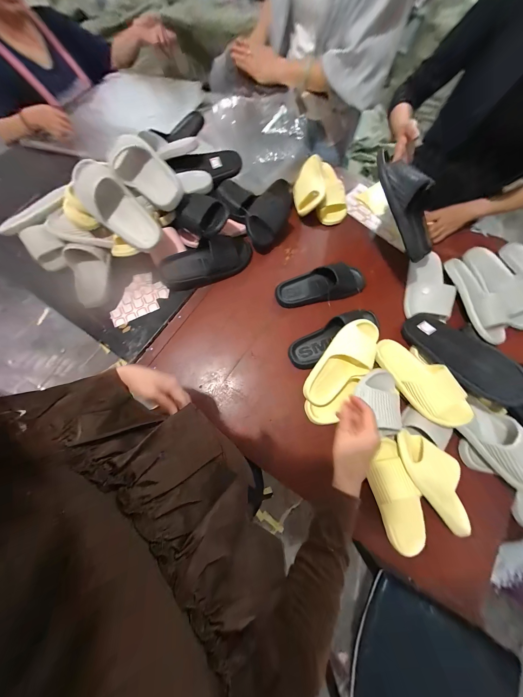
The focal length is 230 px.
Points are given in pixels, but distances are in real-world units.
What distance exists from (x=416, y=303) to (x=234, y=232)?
598 millimetres

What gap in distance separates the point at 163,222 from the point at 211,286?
0.839ft

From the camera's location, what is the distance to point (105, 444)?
8.72 inches

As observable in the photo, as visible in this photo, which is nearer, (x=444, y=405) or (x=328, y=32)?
(x=444, y=405)

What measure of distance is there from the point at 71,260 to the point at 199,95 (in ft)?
3.125

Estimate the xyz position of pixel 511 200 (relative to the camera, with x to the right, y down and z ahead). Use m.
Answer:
(0.760, -0.452, 0.693)

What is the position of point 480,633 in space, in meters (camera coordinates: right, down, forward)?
(0.916, 1.194, 0.953)

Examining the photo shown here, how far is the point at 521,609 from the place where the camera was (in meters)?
1.103

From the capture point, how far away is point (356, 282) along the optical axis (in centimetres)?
66.9

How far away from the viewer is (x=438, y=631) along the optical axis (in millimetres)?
1016

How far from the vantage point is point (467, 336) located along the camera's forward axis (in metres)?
0.573

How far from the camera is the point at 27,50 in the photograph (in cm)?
97.5

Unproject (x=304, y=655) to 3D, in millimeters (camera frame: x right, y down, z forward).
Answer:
(50, 362, 269)

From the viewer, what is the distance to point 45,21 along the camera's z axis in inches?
37.81

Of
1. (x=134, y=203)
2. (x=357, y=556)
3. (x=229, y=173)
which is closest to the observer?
(x=134, y=203)

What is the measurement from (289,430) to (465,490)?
42.5 cm

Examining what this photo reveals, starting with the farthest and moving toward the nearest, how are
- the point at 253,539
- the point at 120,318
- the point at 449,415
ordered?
the point at 120,318
the point at 449,415
the point at 253,539

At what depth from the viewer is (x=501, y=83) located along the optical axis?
0.598 m

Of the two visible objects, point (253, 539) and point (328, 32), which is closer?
point (253, 539)

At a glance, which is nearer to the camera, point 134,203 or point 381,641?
point 134,203

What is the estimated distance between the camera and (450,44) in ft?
1.958

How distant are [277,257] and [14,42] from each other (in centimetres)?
148.4

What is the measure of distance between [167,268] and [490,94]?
1018 millimetres
